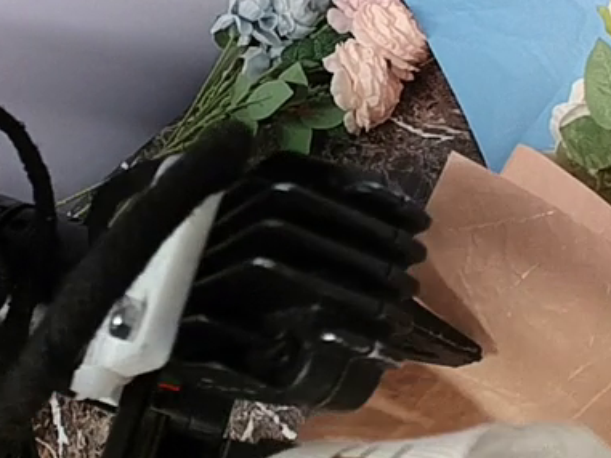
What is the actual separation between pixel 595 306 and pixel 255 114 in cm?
33.2

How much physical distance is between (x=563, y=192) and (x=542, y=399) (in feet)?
0.516

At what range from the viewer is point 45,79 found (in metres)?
0.526

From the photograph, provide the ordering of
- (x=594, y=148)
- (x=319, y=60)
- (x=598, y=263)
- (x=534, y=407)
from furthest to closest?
(x=319, y=60) > (x=594, y=148) > (x=534, y=407) > (x=598, y=263)

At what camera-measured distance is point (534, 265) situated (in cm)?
16.8

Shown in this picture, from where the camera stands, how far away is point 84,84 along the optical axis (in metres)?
0.552

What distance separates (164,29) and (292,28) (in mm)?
179

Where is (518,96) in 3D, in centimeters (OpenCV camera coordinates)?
(16.0, -9.5, 38.0)

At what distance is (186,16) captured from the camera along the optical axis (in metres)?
0.578

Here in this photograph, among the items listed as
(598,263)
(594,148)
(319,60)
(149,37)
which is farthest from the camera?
(149,37)

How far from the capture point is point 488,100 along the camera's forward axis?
386 mm

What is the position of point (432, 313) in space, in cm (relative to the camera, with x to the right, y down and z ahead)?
(4.0, 2.6, 16.9)

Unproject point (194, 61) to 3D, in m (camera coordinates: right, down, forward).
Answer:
(-0.126, -0.196, 0.612)

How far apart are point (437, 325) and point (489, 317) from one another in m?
0.023

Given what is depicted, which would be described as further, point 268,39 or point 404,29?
point 268,39

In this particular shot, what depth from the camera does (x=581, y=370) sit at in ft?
0.541

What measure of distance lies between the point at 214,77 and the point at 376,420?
0.398m

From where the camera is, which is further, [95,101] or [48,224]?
[95,101]

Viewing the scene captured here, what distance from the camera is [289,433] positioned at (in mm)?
321

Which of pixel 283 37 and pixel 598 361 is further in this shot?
pixel 283 37

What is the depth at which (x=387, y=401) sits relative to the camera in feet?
0.652

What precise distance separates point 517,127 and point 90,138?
0.456 meters

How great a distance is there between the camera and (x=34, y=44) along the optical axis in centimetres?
49.9
